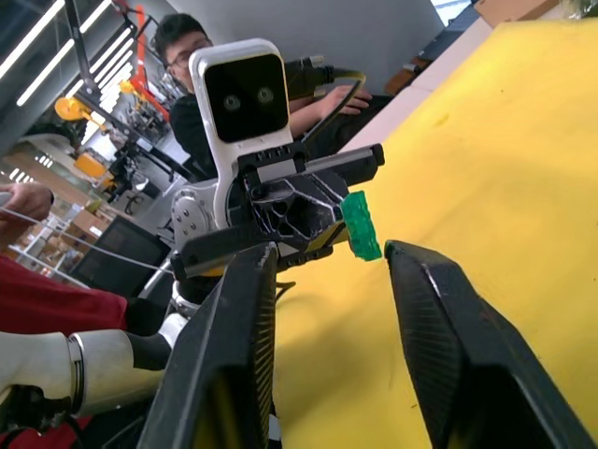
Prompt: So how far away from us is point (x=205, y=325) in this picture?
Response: Maybe 2.5in.

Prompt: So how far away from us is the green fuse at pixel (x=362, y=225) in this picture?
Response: Maybe 4.3in.

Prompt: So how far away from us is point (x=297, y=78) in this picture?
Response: Maybe 8.0in.

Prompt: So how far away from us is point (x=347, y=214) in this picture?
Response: Maybe 4.4in.

